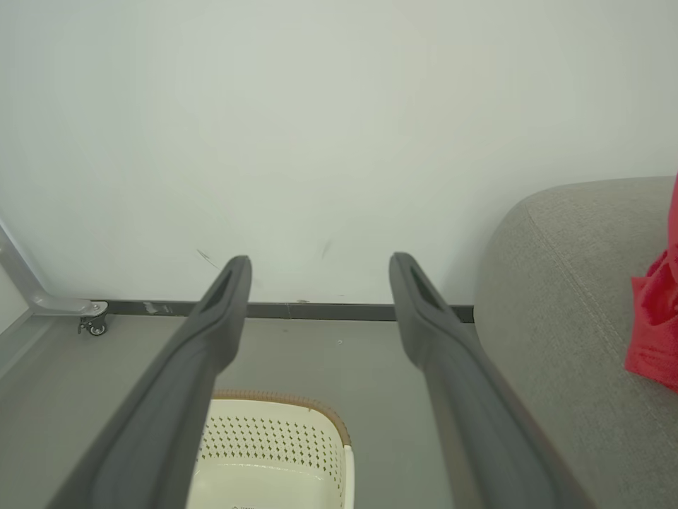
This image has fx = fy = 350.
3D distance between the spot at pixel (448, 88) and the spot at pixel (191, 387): 20 inches.
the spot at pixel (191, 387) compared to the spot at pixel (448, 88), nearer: The spot at pixel (191, 387).
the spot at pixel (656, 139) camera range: 19 inches.
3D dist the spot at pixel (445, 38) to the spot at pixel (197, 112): 14 inches.
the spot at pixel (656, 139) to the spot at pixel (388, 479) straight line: 23 inches.
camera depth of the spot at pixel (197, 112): 20 inches.
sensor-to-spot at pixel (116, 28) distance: 18 inches.
